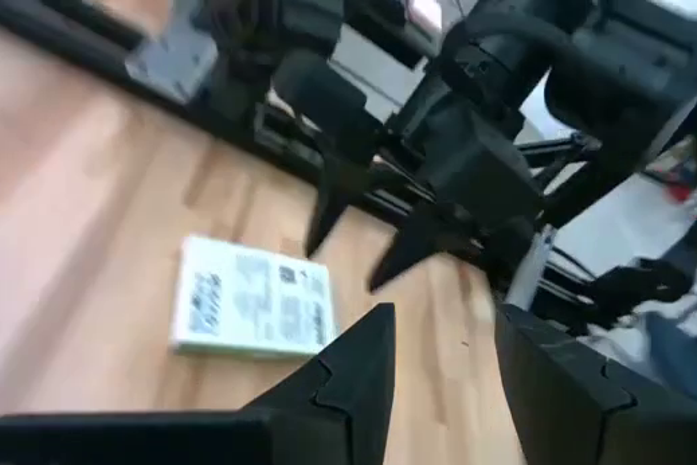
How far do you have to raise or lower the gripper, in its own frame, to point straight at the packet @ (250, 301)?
0.091 metres down

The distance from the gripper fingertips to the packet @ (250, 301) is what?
roughly 0.242 metres

